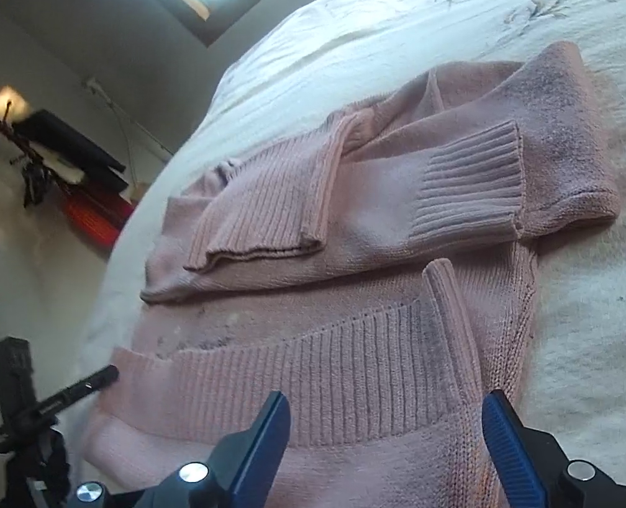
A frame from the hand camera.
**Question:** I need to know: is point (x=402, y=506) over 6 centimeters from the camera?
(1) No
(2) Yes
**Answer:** (2)

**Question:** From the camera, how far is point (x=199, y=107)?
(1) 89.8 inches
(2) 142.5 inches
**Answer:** (1)

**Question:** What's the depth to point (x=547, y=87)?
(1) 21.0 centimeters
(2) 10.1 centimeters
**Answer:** (1)

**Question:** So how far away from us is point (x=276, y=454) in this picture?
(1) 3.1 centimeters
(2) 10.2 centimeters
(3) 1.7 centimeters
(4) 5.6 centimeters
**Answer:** (2)

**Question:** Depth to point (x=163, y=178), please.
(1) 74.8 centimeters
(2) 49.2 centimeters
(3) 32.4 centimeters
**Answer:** (1)

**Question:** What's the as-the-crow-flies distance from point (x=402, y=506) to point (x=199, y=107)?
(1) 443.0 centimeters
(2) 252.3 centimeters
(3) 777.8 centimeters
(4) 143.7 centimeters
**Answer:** (2)

